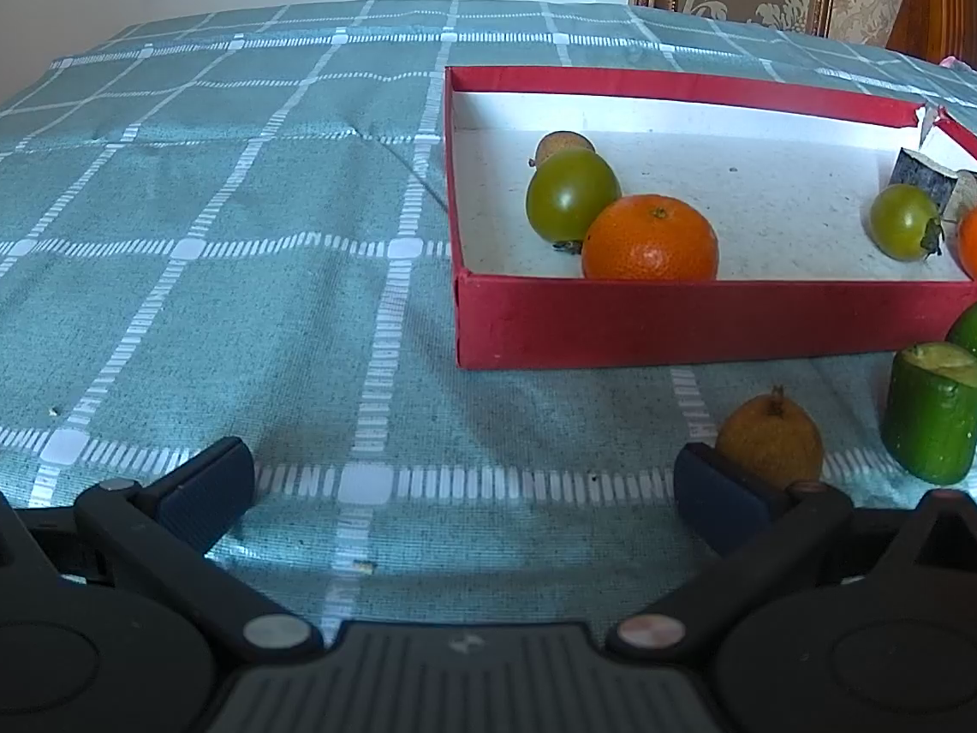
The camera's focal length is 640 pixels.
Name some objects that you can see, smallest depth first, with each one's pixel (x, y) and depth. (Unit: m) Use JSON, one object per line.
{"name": "brown round fruit", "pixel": [770, 436], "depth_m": 0.136}
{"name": "green tomato", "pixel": [565, 194], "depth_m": 0.219}
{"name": "green tomato", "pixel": [903, 222], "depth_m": 0.223}
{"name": "brown round fruit", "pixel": [553, 142], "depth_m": 0.261}

